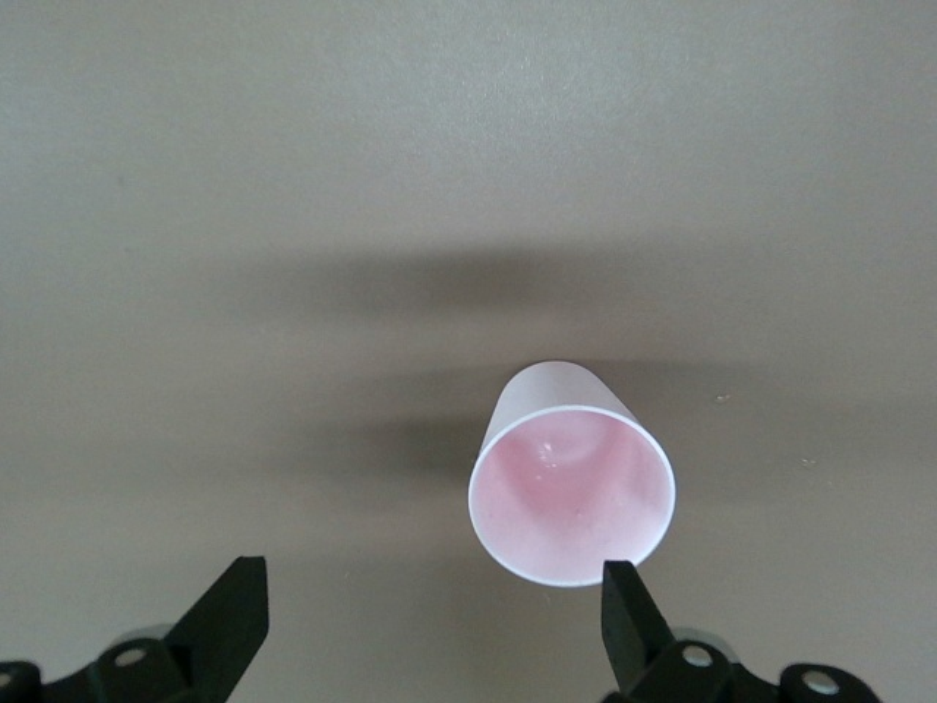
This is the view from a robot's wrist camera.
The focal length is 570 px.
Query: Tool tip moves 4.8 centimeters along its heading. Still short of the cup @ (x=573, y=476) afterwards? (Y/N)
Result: Y
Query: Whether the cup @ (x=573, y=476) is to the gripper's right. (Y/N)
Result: Y
